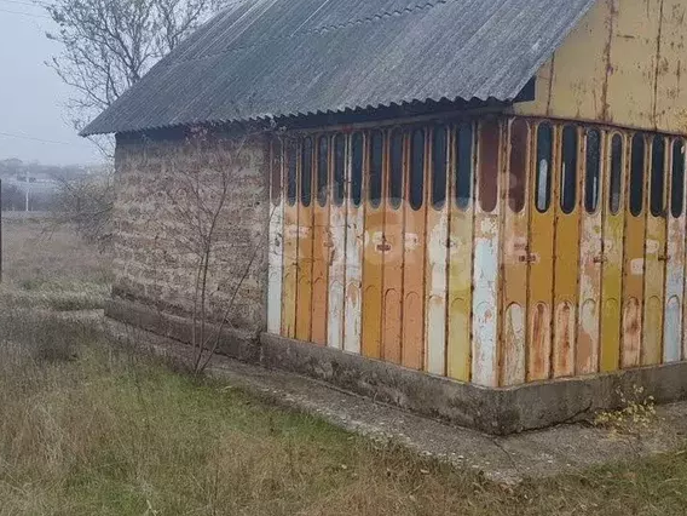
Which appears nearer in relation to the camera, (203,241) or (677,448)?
(677,448)

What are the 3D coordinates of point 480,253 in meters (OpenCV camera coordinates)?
(1.11, -0.04, 7.05)

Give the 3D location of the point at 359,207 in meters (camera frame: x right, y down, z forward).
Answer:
(0.16, -0.49, 8.51)

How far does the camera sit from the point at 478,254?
7.08 metres

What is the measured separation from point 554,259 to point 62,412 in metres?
4.01

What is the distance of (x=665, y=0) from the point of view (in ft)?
25.9

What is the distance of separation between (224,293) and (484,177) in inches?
176

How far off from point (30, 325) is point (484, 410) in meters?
6.44

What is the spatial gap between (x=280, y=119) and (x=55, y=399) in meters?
3.64

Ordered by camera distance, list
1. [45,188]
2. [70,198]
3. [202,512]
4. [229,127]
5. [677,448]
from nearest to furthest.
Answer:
[202,512] < [677,448] < [229,127] < [70,198] < [45,188]

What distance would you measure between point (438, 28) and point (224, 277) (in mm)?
4050

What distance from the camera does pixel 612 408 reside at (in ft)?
25.2

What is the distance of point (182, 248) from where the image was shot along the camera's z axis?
448 inches

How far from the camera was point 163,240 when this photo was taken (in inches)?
466

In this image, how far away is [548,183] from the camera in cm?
724

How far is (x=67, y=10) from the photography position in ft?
82.4

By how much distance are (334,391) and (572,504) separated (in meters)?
3.42

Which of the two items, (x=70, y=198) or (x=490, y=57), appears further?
(x=70, y=198)

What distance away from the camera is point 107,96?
25.4 m

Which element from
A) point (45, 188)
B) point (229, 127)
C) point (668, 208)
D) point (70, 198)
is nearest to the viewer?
point (668, 208)

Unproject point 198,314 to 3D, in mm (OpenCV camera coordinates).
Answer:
(-1808, 701, 11205)

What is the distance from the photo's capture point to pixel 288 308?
375 inches

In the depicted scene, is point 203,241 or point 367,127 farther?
point 203,241
